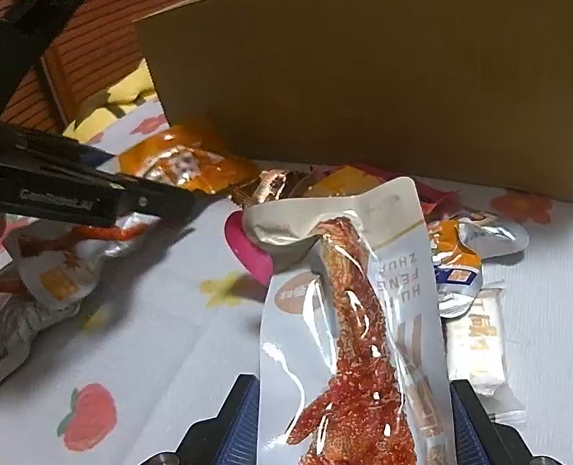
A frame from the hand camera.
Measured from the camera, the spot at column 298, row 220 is 15 centimetres away.
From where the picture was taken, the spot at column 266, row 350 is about 13 centimetres away.
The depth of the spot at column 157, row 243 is 24 centimetres.
